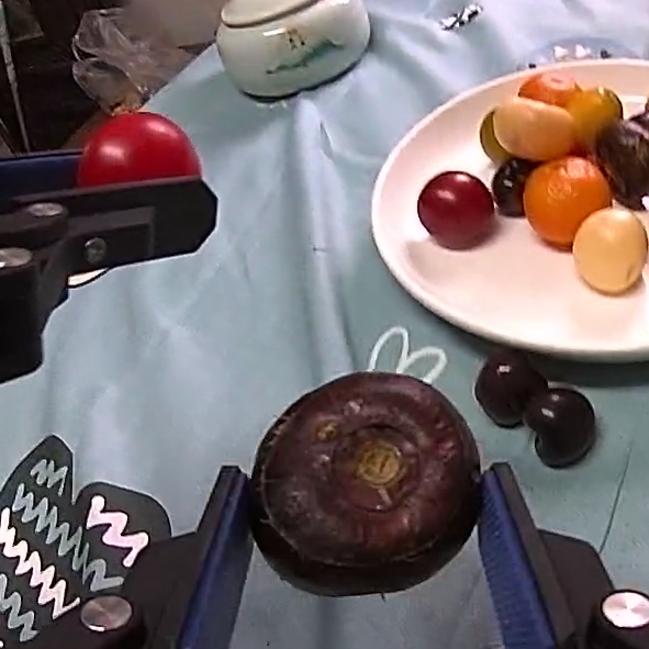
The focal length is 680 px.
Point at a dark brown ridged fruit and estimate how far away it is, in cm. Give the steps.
Pixel: (369, 470)
Endpoints: (253, 483), (479, 483)
Size in pixels = 479 − 253 = 226 px
True size ≈ 3.8 cm
Depth = focal length × true size / size in pixels = 680 × 3.8 / 226 = 11.4 cm
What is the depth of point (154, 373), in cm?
37.4
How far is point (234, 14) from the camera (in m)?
0.53
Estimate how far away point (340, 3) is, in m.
0.53
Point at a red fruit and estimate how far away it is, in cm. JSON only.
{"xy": [137, 143], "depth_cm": 15.3}
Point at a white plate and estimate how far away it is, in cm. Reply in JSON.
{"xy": [516, 292], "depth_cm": 33.2}
